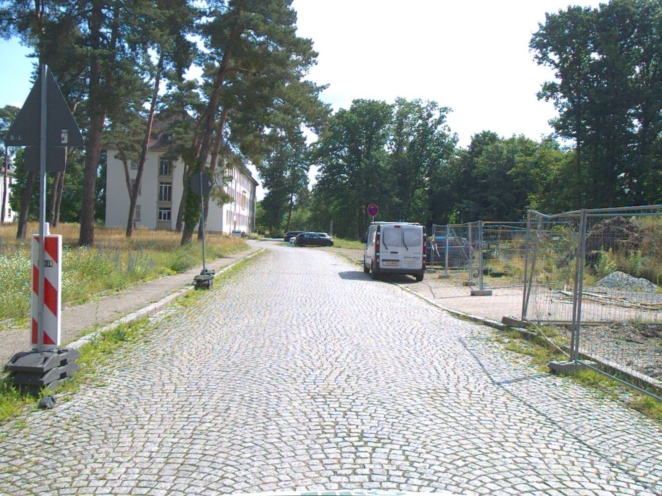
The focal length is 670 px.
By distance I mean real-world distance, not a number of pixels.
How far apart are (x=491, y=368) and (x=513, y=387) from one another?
0.99m

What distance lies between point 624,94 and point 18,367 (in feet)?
236

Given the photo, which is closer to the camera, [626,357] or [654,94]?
[626,357]

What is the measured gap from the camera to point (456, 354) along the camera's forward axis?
902 cm

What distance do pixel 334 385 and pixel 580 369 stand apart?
135 inches

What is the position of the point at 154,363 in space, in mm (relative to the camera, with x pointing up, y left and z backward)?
(-1263, 2017, -7628)

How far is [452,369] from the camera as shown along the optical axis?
7.91 meters

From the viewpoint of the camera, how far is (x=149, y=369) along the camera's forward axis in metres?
7.37

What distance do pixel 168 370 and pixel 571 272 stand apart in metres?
19.4

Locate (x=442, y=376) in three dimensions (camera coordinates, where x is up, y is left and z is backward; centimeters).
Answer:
(-138, -126, -755)

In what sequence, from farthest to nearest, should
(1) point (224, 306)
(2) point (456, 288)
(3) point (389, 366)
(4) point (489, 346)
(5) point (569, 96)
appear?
(5) point (569, 96) → (2) point (456, 288) → (1) point (224, 306) → (4) point (489, 346) → (3) point (389, 366)

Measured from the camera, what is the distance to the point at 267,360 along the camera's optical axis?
800cm

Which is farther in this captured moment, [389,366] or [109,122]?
[109,122]

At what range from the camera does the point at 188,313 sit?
1250cm

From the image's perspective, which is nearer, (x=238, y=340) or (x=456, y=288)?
(x=238, y=340)

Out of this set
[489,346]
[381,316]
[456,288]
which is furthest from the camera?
[456,288]

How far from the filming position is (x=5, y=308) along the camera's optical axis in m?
9.44

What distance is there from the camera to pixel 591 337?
10547mm

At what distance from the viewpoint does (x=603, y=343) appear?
10587mm

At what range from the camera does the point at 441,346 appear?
958 cm

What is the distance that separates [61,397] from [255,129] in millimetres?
29307

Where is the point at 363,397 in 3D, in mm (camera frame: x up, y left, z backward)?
(-1344, -306, -6336)

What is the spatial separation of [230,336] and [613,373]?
5183 millimetres
